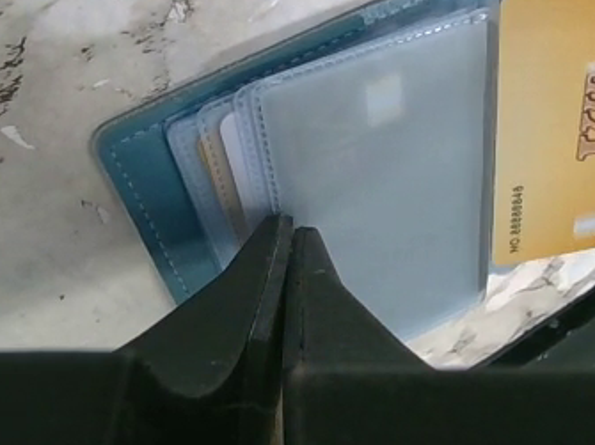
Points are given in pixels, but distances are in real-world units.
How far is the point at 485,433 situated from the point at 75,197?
0.382ft

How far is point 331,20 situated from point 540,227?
9.1cm

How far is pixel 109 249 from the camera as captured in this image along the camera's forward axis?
0.483 ft

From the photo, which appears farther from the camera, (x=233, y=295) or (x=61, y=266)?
(x=61, y=266)

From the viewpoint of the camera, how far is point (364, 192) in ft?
0.51

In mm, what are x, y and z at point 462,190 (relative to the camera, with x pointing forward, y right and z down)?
(172, 41, -8)

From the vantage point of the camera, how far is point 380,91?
14.2cm

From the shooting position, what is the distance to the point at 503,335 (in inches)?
10.25

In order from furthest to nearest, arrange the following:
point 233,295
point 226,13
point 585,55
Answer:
point 585,55
point 226,13
point 233,295

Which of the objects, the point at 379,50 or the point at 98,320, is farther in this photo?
the point at 98,320

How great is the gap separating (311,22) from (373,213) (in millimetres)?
49

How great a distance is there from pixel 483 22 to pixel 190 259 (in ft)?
0.27

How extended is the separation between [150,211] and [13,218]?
26 millimetres

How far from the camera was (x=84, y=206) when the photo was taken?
0.14 meters

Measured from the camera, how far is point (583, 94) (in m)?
0.16

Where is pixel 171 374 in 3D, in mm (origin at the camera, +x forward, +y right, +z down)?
(72, -13, 15)

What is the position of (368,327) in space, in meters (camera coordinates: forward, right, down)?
(0.090, 0.009, 0.013)

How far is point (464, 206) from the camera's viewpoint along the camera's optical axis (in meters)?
0.17

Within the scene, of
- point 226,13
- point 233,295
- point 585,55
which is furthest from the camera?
point 585,55

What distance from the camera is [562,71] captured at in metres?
0.16

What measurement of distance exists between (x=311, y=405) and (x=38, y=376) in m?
0.01

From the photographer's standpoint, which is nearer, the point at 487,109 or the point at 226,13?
the point at 226,13

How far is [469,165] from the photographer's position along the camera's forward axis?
0.551 ft
